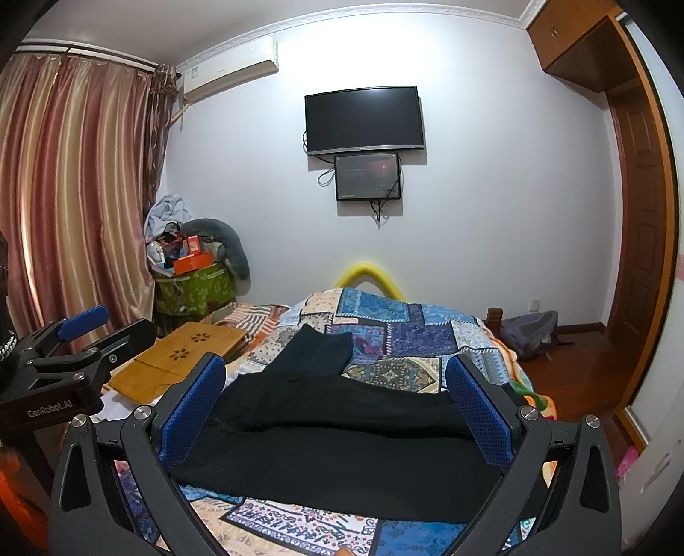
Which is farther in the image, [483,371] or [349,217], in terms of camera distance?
[349,217]

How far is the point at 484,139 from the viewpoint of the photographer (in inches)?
50.52

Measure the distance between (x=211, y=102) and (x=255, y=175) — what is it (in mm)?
825

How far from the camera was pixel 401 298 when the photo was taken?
66.65 inches

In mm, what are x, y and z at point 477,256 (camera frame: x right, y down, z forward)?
(917, -176, 1515)

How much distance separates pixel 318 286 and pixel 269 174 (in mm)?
850

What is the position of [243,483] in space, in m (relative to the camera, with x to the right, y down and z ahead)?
(-0.123, 0.270, 0.267)

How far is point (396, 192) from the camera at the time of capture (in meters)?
1.459

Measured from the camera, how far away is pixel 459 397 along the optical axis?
101mm

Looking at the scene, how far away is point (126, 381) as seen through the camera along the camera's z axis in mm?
616

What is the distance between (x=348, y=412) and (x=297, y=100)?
5.976ft

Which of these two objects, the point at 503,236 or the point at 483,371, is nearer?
the point at 483,371

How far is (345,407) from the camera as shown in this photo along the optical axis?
431mm

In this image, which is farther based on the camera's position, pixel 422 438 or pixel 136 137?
pixel 136 137

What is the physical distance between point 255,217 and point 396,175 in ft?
3.281

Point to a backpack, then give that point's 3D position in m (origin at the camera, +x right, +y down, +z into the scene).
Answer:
(530,334), at (1.207, 0.310, 1.274)

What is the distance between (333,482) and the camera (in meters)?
0.275

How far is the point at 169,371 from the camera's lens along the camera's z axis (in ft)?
2.276
